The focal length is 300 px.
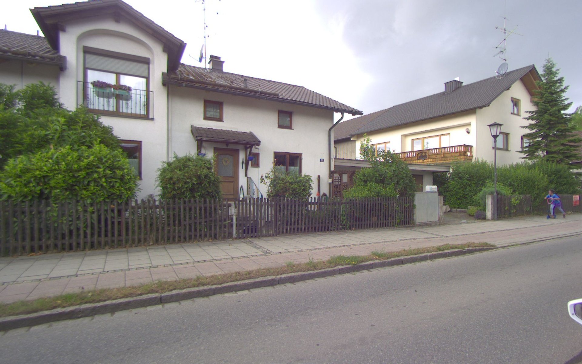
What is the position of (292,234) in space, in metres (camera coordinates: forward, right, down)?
(8.17, -0.03, 1.31)

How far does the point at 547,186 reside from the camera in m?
15.5

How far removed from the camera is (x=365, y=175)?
10.8m

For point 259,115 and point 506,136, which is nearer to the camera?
point 259,115

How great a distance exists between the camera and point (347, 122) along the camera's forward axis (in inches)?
1462

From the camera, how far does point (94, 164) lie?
6296 millimetres

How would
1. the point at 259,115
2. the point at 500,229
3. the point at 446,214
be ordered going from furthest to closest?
the point at 446,214 > the point at 259,115 > the point at 500,229

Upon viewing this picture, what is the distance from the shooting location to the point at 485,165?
17553mm

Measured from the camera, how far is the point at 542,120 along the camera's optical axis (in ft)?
65.4

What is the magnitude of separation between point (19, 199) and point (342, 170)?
11364mm

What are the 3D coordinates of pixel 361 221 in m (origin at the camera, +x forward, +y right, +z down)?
(9.76, 2.22, 1.19)

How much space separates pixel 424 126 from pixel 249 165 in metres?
17.6

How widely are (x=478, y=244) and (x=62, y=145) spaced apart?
991 centimetres

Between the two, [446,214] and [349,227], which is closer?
[349,227]

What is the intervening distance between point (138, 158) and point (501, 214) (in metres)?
15.8

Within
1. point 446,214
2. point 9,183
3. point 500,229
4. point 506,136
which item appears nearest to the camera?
point 9,183

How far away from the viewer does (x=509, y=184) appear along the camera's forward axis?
16.1 metres

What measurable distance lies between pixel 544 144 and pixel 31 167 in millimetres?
26871

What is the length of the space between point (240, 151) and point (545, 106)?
68.5 feet

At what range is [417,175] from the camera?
19.9 m

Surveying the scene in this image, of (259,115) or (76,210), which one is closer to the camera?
(76,210)

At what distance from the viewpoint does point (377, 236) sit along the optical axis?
27.1 ft

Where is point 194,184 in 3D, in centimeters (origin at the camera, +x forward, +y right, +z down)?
(739, -245, 0)
